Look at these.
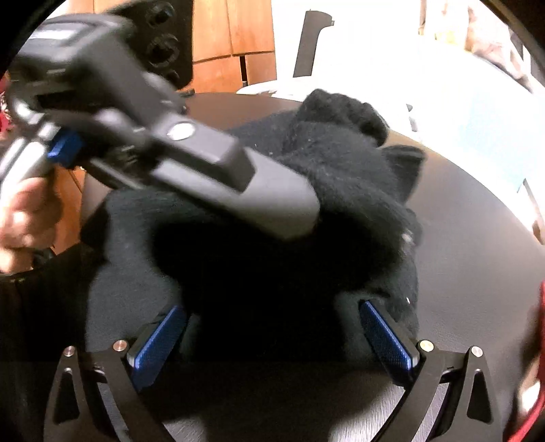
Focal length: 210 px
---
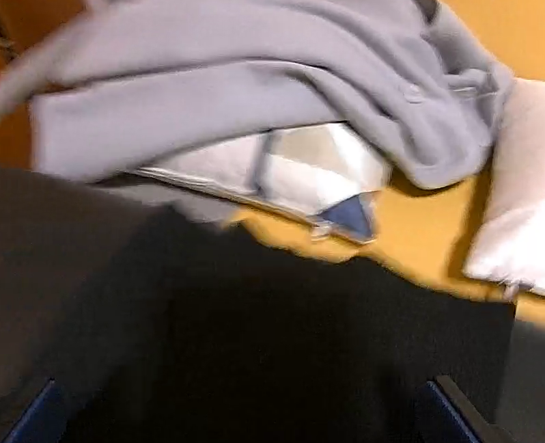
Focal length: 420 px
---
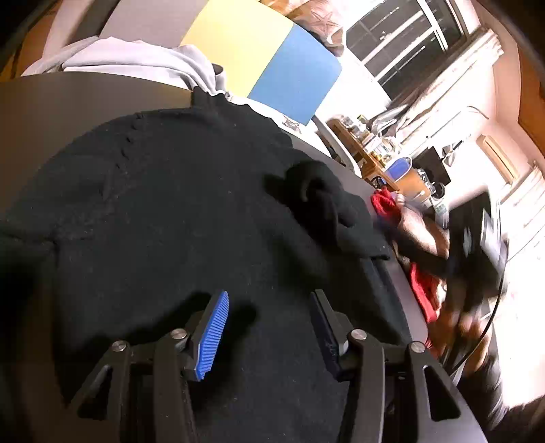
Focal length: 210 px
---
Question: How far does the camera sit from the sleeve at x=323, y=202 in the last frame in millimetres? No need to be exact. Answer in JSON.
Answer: {"answer_mm": 223}

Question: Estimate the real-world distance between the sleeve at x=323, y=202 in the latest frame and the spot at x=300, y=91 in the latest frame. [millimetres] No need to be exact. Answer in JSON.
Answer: {"answer_mm": 918}

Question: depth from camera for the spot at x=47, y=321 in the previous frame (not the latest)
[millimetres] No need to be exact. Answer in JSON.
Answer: {"answer_mm": 213}

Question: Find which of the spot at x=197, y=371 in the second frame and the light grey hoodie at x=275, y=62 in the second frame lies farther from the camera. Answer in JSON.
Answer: {"answer": "light grey hoodie at x=275, y=62 in the second frame"}

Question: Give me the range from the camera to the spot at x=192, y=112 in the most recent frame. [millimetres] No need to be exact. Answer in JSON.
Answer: {"answer_mm": 221}

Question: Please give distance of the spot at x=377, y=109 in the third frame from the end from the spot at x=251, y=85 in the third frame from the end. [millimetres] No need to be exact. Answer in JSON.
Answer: {"answer_mm": 536}

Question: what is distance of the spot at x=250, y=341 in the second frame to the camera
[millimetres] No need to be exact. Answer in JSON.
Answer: {"answer_mm": 187}

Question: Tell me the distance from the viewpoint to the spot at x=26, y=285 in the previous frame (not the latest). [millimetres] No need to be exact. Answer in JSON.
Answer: {"answer_mm": 234}

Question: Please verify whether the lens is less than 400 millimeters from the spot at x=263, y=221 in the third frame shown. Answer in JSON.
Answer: {"answer": true}

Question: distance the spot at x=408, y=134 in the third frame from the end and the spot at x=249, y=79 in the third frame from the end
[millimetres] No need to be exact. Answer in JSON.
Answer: {"answer_mm": 1119}

